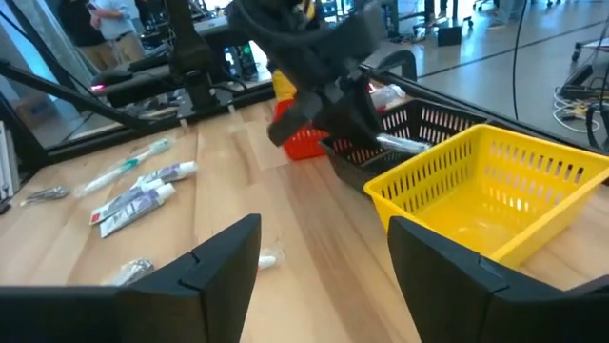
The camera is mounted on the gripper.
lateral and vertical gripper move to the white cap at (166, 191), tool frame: 19.2 cm left, 11.0 cm down.
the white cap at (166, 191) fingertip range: 35.6 cm.
